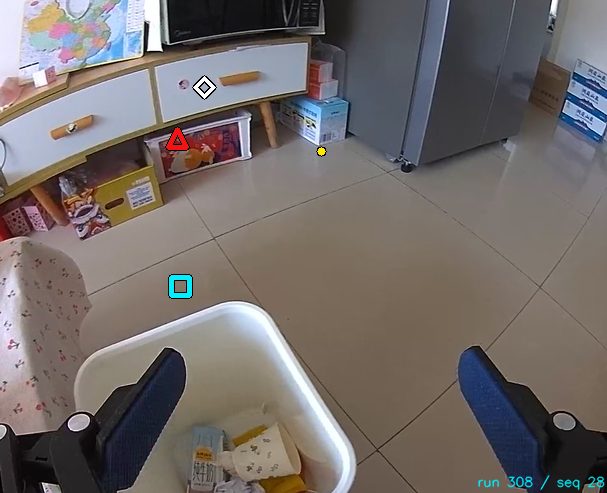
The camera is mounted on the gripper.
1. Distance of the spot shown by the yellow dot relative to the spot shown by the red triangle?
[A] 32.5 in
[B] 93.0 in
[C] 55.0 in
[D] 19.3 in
D
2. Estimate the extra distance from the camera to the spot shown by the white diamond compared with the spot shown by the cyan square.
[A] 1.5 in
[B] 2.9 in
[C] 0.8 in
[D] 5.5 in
D
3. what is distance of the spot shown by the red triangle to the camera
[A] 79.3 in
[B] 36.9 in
B
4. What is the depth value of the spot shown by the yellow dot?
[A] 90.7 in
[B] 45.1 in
B
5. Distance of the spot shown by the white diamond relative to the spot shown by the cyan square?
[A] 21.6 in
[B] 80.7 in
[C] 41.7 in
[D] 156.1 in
A
